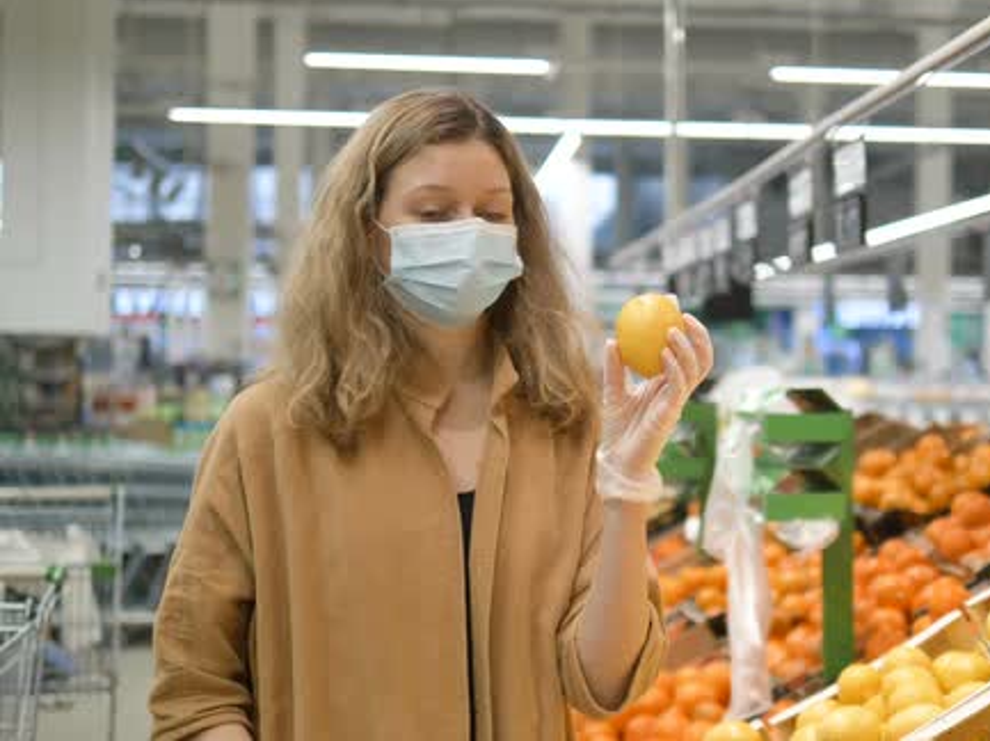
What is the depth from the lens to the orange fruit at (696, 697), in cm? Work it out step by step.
Edge pixels: (674, 697), (717, 697)
True span across the view ≈ 10.0 cm
Span in pixels = 717 - 674 = 43 px
Focal length ≈ 1500 px
Distance = focal length × true span / span in pixels = 1500 × 10.0 / 43 = 348.8 cm
